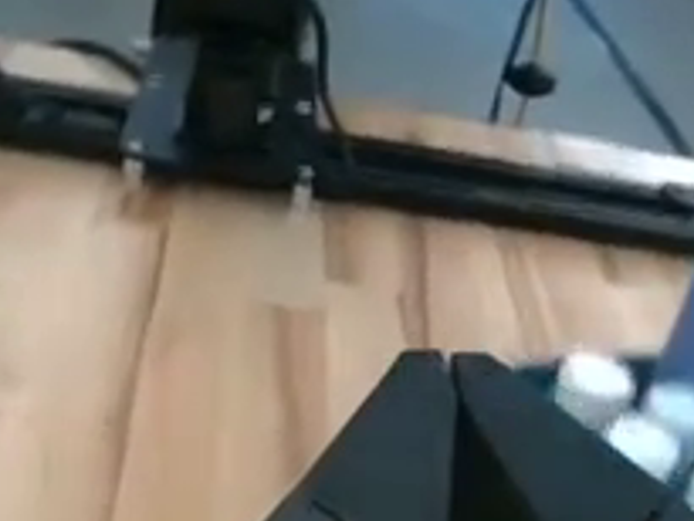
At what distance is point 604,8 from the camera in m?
4.601

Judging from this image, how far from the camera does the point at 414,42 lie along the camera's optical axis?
3.693m

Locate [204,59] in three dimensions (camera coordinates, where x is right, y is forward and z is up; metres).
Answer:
(-0.088, 0.686, 0.125)

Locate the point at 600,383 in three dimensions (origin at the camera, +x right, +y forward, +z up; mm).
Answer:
(96, 412, -47)

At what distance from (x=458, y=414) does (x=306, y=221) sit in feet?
1.976

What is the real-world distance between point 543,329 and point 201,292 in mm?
197

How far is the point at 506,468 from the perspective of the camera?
8.1cm

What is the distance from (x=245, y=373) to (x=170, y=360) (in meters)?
0.037

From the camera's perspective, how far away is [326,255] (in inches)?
25.89

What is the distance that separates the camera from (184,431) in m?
0.496

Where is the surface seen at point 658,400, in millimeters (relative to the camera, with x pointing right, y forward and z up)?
(117, 409, -53)

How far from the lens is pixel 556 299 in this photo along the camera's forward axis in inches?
26.31

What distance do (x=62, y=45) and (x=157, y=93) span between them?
15.1cm

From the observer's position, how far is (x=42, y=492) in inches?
17.60

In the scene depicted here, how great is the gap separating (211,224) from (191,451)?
207 millimetres

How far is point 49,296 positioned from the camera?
0.566m

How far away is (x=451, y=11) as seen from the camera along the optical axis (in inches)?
160.54
